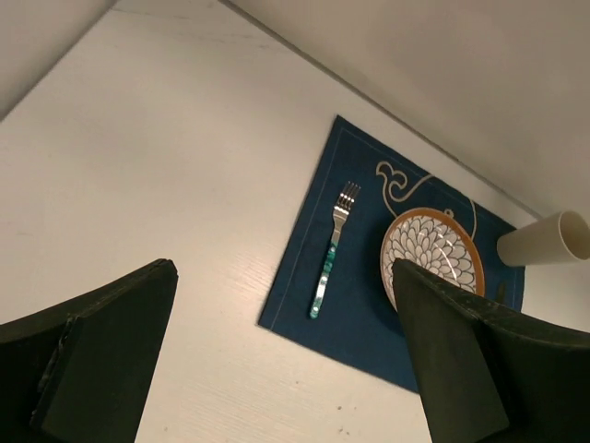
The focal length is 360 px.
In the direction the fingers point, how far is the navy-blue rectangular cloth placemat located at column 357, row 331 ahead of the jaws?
Approx. 127 mm.
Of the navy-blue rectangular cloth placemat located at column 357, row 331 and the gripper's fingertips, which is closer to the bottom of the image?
The navy-blue rectangular cloth placemat located at column 357, row 331.
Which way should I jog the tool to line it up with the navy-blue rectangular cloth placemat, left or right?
Right.
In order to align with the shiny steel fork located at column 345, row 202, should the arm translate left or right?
Right.
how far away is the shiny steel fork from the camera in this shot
Approx. 570 mm.
